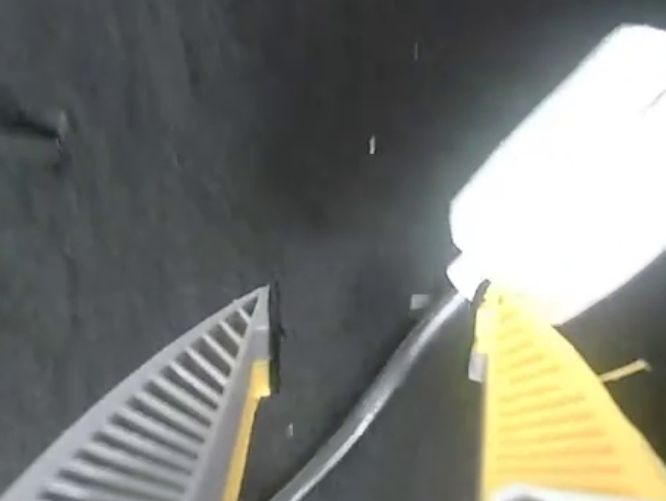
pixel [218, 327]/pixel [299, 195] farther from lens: pixel [299, 195]
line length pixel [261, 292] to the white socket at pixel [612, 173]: 0.065 meters
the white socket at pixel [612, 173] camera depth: 0.113 meters
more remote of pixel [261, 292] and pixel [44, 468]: pixel [261, 292]
